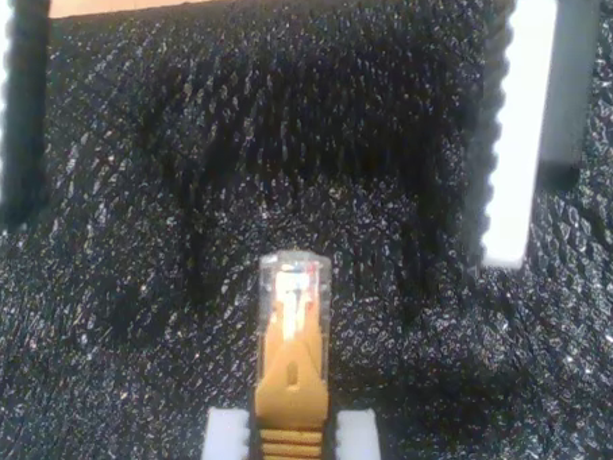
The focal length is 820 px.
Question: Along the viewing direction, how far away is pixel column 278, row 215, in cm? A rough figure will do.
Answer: It's about 42 cm away.

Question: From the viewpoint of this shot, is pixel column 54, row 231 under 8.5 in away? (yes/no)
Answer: no

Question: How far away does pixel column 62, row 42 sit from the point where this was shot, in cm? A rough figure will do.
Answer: Roughly 47 cm.

